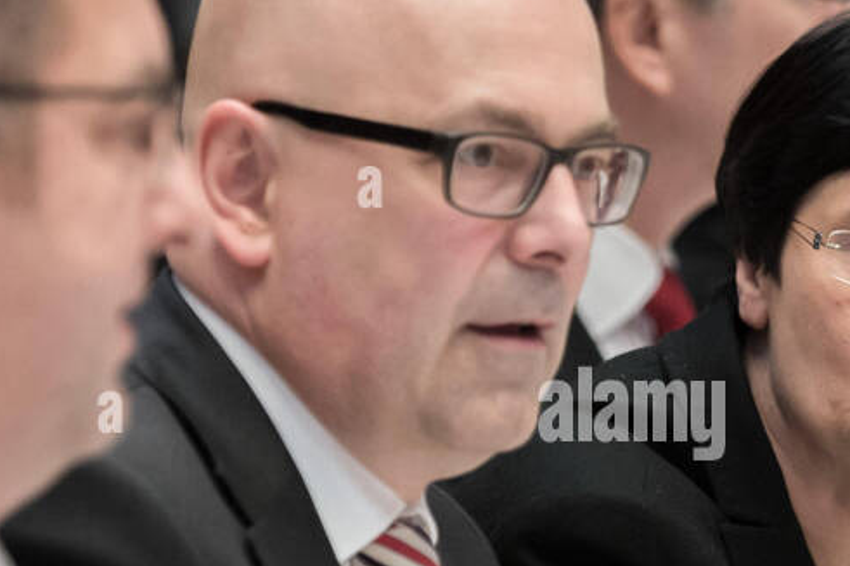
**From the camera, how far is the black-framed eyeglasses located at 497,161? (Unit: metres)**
Approximately 2.15 m

